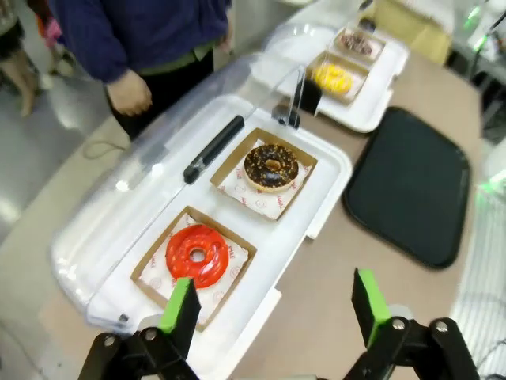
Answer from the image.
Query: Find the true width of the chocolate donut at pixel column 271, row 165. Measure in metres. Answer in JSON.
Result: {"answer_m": 0.091}
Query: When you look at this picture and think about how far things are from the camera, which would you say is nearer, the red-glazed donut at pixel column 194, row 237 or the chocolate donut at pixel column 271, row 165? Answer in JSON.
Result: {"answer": "red-glazed donut"}
